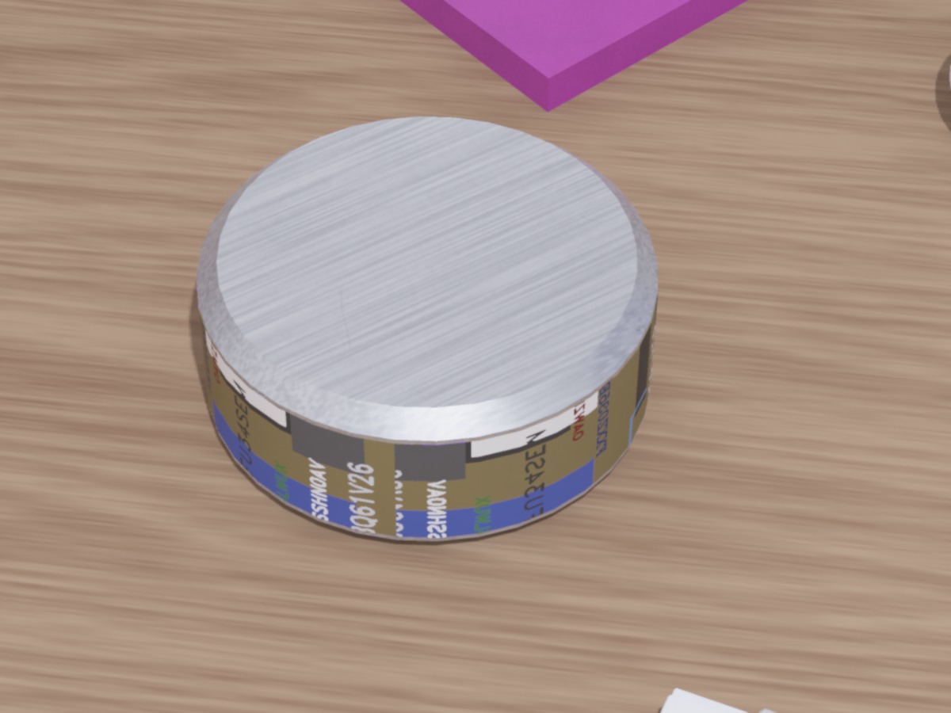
From where this photo was taken, how far away is the can located at (427, 327)? Spell it out.
Four hundred fifty-two millimetres.
What depth would a depth sensor at the camera report for the spot at pixel (554, 470)? Spell it out.
Four hundred fifty-four millimetres.
Please compare the spot at pixel (360, 111) and the spot at pixel (284, 441) and say which is nearer to the camera.
The spot at pixel (284, 441).
Camera distance of the spot at pixel (390, 343)? Spell it out.
Four hundred fifty millimetres.
Measure how far the spot at pixel (284, 441) and the can located at (427, 327) are from each other. Spell it out.
Thirty-three millimetres.
What depth does the camera see the spot at pixel (521, 536) at? Spell it out.
Four hundred sixty-four millimetres.
